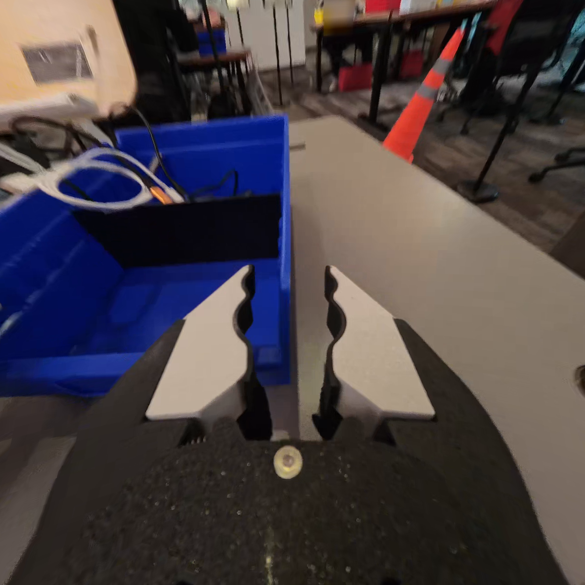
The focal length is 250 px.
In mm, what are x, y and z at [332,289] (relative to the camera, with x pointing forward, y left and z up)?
(119, -20, 2)

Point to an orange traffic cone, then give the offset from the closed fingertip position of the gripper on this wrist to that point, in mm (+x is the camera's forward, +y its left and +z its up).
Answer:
(424, 95), offset (1323, -793, 1170)

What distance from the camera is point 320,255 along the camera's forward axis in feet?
0.897

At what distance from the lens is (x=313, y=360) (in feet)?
0.630

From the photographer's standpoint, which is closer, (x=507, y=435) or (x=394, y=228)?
(x=507, y=435)

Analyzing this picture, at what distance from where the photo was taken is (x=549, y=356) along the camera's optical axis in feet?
0.583

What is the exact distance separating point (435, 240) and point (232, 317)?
0.871 ft

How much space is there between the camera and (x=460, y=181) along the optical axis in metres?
1.637

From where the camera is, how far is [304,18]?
4.833 meters

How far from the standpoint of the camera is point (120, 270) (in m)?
0.273

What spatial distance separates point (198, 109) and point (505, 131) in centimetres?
388.2

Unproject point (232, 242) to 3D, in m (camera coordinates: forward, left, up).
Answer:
(0.252, 0.062, 0.052)

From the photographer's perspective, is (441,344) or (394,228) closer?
(441,344)

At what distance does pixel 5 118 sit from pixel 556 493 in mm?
623

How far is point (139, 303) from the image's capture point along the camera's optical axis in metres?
0.245

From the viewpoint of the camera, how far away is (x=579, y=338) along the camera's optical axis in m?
0.185

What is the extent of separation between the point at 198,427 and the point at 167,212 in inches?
8.42

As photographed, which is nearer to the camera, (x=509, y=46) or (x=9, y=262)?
(x=9, y=262)
